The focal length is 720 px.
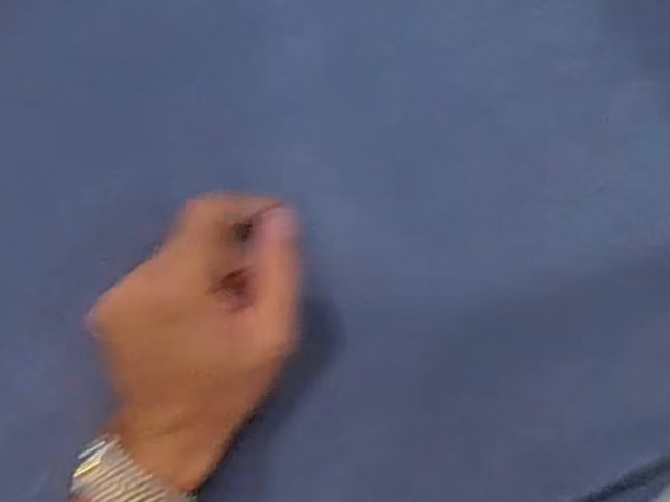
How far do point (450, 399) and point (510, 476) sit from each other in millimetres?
50

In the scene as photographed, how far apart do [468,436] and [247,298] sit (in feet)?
0.462

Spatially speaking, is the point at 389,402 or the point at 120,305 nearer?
the point at 120,305

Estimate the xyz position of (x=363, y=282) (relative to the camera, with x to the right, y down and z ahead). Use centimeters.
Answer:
(1.5, 1.6, 37.2)

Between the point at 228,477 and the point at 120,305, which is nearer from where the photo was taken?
the point at 120,305

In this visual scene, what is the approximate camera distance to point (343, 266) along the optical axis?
369 millimetres

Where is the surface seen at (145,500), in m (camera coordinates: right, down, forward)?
(-0.086, 0.114, 0.334)

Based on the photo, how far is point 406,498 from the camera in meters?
0.378

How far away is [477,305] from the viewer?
1.250 feet

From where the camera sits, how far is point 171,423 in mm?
325

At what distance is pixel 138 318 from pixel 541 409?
209 millimetres

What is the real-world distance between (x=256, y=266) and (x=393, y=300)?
0.079 metres

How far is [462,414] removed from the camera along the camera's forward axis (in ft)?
1.248

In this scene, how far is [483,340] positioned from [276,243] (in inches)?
4.87

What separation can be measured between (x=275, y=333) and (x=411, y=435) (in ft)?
0.316

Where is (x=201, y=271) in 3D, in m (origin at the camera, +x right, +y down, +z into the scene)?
(-0.059, 0.009, 0.322)

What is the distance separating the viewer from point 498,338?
1.250ft

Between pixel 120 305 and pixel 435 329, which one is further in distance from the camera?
pixel 435 329

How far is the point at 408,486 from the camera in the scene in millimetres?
378

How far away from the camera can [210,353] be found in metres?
0.324

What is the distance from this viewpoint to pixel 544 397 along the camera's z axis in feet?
1.238
